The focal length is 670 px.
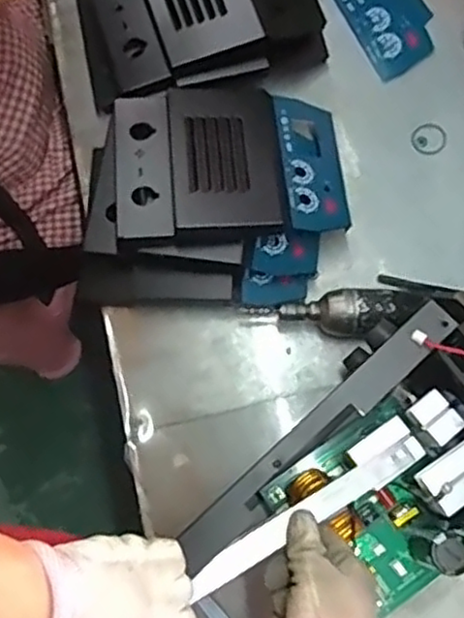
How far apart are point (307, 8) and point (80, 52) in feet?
0.76

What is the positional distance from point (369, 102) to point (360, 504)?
0.39 meters

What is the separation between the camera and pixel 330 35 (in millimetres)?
676

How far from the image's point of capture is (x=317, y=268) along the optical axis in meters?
0.62

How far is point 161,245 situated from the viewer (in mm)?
568

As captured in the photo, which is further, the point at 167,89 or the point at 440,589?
the point at 167,89

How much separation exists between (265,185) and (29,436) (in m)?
0.97

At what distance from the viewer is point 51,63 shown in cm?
72.4

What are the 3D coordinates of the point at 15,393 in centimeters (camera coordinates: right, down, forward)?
(-45.3, 17.8, 138.9)

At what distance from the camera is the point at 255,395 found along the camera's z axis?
0.60 m

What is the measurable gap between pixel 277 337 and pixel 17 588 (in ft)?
1.14

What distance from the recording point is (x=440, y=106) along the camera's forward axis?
66.6 cm

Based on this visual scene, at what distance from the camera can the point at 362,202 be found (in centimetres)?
64.4

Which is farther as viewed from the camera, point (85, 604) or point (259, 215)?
point (259, 215)

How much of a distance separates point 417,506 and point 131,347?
281 millimetres

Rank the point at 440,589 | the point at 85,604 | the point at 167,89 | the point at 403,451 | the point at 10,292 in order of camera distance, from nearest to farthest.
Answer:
the point at 85,604
the point at 403,451
the point at 440,589
the point at 167,89
the point at 10,292

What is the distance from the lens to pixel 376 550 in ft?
1.71

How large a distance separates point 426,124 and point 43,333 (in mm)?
898

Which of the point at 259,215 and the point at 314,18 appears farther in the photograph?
the point at 314,18

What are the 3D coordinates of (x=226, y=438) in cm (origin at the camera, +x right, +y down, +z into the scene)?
(-0.5, 11.5, 59.0)

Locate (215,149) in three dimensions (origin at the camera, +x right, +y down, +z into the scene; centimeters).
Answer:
(-1.5, -14.2, 59.8)

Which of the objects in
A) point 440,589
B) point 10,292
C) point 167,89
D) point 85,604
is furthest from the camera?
point 10,292

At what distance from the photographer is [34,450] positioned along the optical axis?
1346 millimetres
